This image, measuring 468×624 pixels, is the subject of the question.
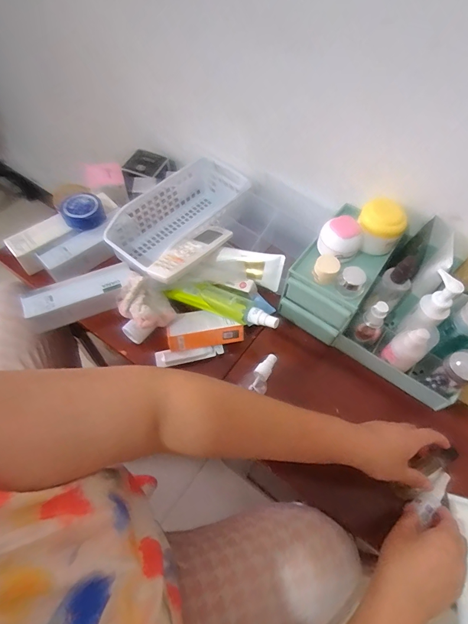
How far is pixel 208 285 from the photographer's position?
542mm

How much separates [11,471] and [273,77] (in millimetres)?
901

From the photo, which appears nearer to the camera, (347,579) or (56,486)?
(56,486)

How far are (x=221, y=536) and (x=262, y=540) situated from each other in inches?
2.66

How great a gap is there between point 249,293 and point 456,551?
0.39 meters

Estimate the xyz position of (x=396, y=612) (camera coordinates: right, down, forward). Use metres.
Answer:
(0.152, 0.280, 0.322)

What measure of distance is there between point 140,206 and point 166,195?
5.5 centimetres

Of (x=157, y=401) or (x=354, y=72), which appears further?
(x=354, y=72)

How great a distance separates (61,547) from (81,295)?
1.182 ft

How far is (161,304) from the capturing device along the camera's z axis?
53.4cm

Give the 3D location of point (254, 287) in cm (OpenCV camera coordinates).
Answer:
(3.2, -3.8, 54.9)

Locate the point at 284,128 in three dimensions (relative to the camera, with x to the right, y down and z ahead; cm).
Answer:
(13.6, -49.1, 94.5)

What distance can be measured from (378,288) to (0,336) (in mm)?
605

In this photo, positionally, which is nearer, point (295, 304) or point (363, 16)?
point (295, 304)

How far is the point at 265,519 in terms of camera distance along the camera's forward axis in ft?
1.49

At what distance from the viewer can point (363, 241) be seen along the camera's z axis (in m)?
0.48

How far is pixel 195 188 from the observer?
2.256ft

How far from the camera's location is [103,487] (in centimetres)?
32.1

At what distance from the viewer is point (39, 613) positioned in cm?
22.2

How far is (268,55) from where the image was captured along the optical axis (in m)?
0.76

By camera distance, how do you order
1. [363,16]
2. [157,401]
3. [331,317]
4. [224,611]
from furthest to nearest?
[363,16], [331,317], [224,611], [157,401]

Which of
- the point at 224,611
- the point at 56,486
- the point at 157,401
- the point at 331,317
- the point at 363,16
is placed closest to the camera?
the point at 56,486

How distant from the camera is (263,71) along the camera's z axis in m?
0.79
